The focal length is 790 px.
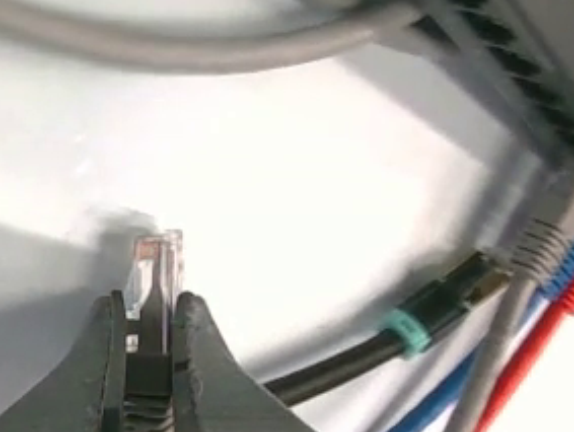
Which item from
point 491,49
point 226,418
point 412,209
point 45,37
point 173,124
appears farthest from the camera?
point 412,209

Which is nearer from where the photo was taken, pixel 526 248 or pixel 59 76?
pixel 59 76

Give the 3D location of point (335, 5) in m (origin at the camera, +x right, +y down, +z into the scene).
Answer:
(0.009, -0.041, 0.157)

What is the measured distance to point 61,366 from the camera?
0.336 ft

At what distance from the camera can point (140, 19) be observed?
0.13 metres

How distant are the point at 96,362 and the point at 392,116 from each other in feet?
0.33

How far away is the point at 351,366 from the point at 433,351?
0.04 metres

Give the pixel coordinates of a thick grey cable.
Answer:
[94, 37]

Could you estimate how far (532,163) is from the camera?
228mm

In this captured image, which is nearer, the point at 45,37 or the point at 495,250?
the point at 45,37

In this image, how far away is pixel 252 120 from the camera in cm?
15.8

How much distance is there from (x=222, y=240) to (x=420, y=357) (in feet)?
0.28

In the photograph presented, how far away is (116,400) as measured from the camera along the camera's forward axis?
105 mm

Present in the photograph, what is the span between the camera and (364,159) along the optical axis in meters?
0.18

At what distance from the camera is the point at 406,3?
6.40 inches

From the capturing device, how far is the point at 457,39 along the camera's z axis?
17.1 cm

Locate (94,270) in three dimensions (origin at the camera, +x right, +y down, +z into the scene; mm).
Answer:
(-36, 10, 144)

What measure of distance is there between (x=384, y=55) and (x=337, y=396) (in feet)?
0.28
